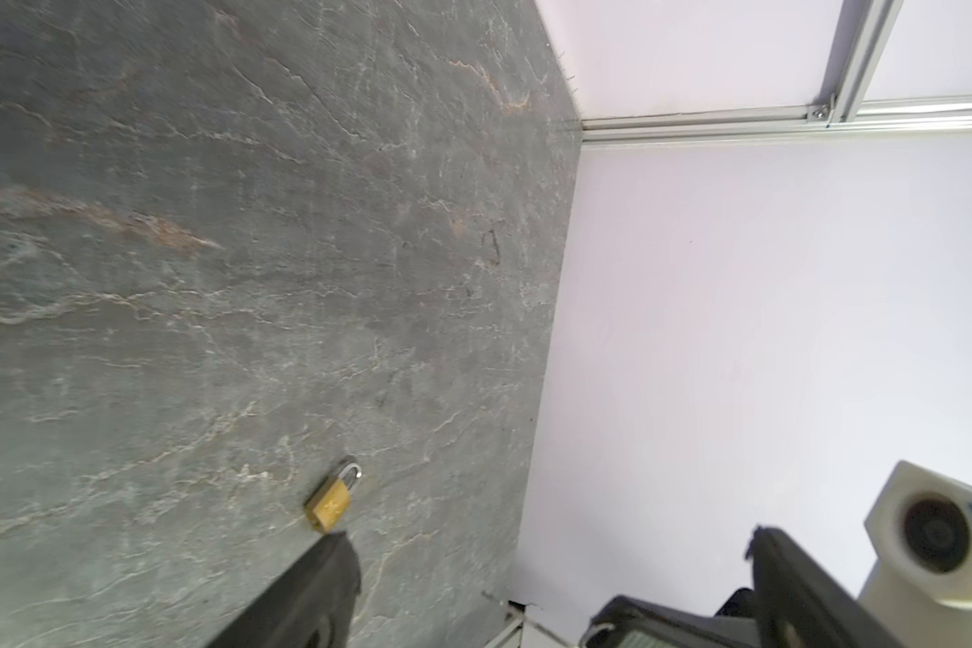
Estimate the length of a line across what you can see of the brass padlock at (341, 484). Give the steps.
True size ≈ 4.7 cm
Opposite edges: (312, 523), (358, 464)
Apparent size = √((358 - 312)² + (523 - 464)²) = 75 px
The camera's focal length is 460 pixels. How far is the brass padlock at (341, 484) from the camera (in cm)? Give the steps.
Depth = focal length × true size / apparent size = 460 × 4.7 / 75 = 28.8 cm
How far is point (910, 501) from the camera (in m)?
0.150
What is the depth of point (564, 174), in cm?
71.1
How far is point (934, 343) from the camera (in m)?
0.598
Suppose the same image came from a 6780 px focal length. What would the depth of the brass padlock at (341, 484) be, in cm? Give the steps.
Depth = focal length × true size / apparent size = 6780 × 4.7 / 75 = 424.9 cm
